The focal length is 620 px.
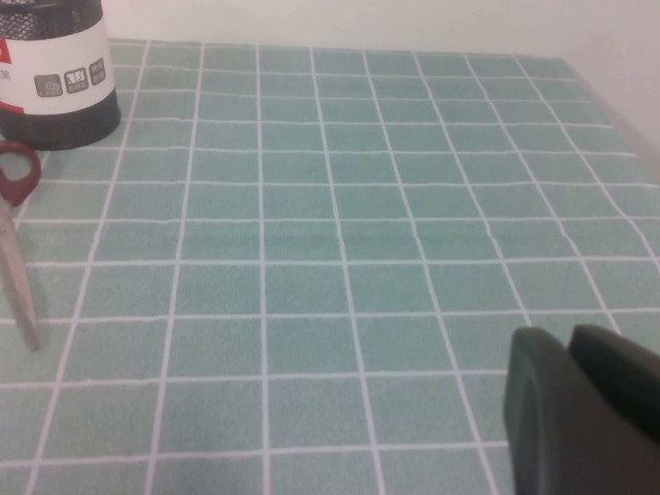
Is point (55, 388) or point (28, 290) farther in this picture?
point (28, 290)

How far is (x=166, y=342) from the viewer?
1.036 ft

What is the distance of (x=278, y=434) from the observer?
0.284 m

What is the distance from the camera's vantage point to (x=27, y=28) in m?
0.366

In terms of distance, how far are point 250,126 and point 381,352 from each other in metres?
0.223

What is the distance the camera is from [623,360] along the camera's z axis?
0.329ft

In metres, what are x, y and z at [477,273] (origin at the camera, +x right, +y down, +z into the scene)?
(0.094, 0.012, 0.372)

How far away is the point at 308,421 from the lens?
291 millimetres

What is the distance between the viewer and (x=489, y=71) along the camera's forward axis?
0.565 meters

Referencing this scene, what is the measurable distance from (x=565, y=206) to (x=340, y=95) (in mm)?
199

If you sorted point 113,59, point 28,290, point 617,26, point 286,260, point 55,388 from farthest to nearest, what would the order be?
point 617,26, point 113,59, point 286,260, point 28,290, point 55,388

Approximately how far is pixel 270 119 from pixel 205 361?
231mm

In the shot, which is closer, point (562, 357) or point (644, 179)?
point (562, 357)

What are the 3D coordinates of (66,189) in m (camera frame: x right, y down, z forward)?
(-0.161, -0.041, 0.395)

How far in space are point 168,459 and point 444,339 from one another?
0.501 ft

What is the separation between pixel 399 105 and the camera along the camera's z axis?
20.04 inches

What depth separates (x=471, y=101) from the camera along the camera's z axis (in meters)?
0.524
